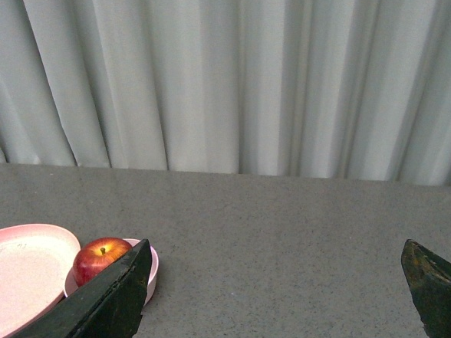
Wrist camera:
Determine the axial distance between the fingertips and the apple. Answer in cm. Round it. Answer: 20 centimeters
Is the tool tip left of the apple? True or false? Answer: false
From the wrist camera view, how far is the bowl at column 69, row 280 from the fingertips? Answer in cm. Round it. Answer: 41 centimeters
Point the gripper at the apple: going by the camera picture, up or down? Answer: down
